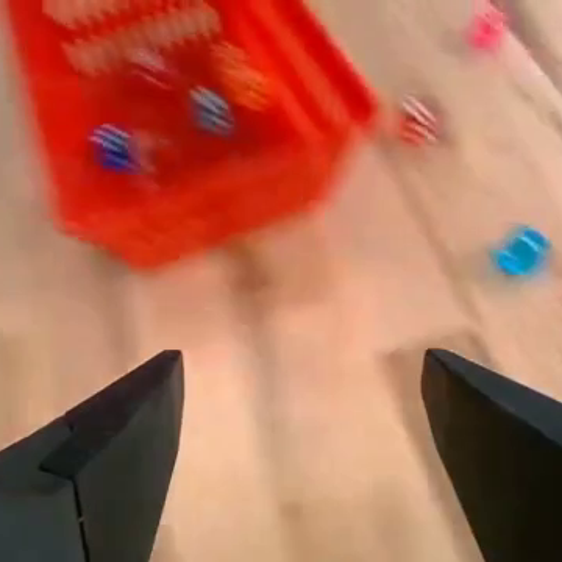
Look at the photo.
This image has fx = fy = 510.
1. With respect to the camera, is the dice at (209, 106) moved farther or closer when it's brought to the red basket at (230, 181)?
closer
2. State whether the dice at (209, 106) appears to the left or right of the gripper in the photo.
left
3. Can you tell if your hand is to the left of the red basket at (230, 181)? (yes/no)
no
